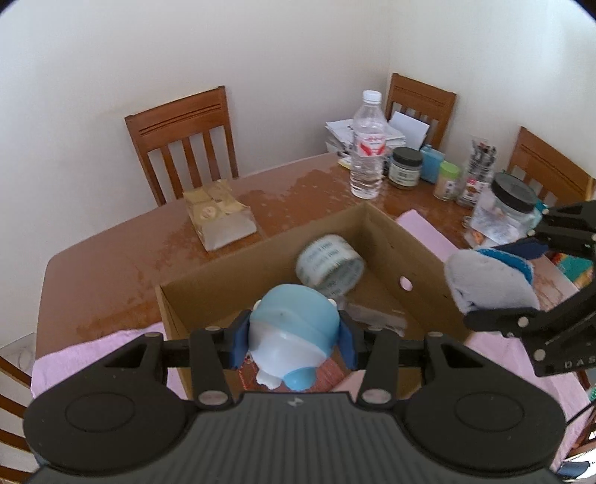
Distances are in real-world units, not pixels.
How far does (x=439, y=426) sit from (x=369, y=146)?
48.6 cm

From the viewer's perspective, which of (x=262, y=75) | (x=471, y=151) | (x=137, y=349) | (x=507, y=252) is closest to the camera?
(x=137, y=349)

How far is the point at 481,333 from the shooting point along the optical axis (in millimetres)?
320

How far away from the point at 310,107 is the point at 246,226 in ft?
3.00

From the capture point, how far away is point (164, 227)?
1.663 feet

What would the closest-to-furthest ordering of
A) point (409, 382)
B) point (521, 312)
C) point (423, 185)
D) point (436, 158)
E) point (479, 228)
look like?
1. point (521, 312)
2. point (409, 382)
3. point (479, 228)
4. point (436, 158)
5. point (423, 185)

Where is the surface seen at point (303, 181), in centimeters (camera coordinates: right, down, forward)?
(1.9, -15.0, 60.3)

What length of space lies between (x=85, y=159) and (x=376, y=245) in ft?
3.35

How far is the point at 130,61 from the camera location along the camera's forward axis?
2.147 ft

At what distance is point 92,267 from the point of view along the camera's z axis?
434mm

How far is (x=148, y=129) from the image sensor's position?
31.64 inches

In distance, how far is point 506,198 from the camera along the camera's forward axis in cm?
33.2

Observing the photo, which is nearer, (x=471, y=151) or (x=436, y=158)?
(x=471, y=151)

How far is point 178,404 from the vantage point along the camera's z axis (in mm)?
54

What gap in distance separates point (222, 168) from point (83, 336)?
886mm

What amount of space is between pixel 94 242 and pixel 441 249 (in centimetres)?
69.3

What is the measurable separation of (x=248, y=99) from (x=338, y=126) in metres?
0.40

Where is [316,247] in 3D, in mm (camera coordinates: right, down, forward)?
(26, -3, 334)

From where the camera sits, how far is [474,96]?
84.8 cm

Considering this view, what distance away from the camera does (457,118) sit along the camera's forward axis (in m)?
0.98

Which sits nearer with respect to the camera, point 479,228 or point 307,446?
point 307,446

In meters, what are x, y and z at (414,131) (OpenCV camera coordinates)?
(0.549, -0.543, 1.109)
